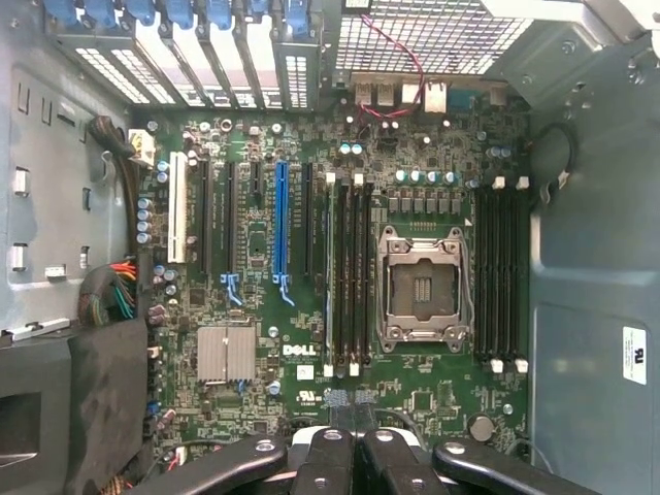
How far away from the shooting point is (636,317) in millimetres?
233

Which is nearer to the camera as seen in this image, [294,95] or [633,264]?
[633,264]

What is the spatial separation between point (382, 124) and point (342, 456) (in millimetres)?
291

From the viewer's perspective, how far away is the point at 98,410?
0.773 feet

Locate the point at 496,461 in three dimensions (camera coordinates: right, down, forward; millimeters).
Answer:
(35, 43, 83)

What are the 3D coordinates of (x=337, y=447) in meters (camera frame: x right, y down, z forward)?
(0.002, 0.044, 0.091)

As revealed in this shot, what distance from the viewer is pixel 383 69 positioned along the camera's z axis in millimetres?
304

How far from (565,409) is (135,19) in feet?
1.24

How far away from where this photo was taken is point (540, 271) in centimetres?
33.4

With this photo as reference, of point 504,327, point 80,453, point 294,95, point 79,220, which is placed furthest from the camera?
point 504,327

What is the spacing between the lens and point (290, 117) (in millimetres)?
338

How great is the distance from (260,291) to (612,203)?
0.26 meters

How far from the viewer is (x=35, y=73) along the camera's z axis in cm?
21.7

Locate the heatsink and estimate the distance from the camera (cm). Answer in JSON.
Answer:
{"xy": [227, 354], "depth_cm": 32.4}

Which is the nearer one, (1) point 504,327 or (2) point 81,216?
(2) point 81,216

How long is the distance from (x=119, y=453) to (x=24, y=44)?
0.25 m

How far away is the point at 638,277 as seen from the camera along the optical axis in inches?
9.16

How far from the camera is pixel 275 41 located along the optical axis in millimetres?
227

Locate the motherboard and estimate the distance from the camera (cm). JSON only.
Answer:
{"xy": [309, 393], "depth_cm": 33.3}
